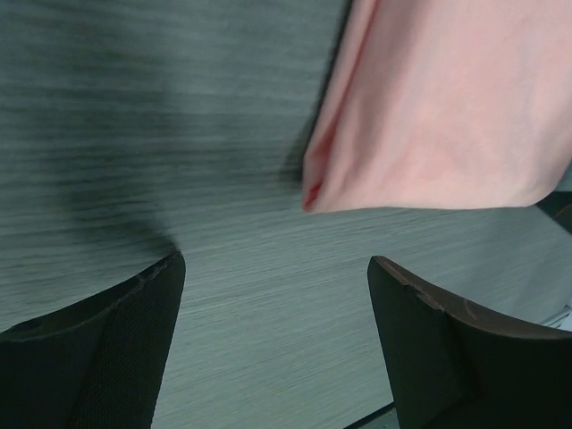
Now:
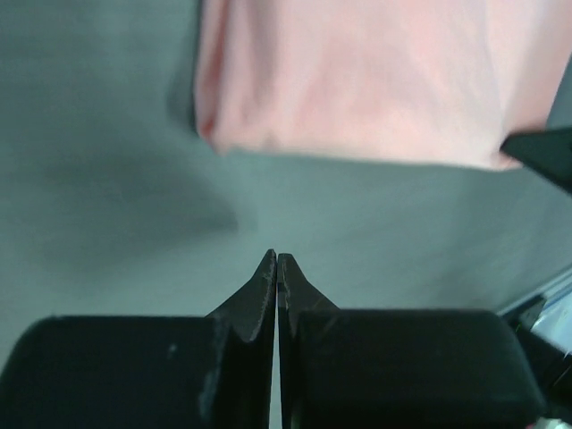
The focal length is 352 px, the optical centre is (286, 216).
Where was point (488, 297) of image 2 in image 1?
hidden
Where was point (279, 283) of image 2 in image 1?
on the gripper
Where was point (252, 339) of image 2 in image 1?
on the gripper
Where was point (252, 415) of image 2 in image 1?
on the gripper
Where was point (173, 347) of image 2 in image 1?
on the gripper
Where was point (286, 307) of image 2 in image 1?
on the gripper
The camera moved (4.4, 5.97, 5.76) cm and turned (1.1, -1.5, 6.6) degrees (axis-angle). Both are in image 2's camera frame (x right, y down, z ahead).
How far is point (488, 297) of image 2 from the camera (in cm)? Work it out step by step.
Same point in image 1: hidden, so can't triangulate
Depth ≈ 39.4 cm
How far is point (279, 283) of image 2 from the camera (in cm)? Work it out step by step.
Same point in image 1: it moves with the camera, so can't triangulate
Depth ≈ 10.7 cm
